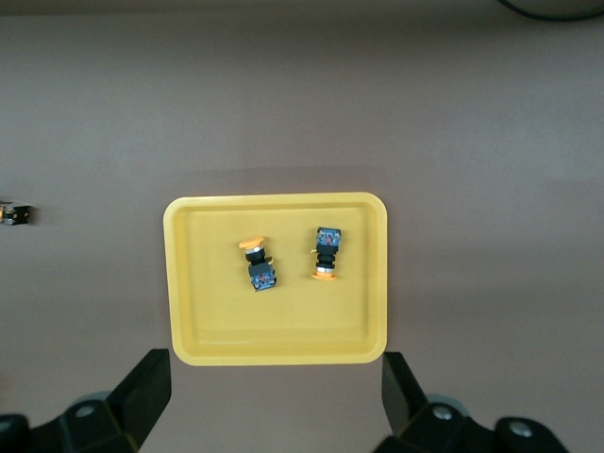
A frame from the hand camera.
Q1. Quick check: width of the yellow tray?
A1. I'd put it at 13.1 inches.

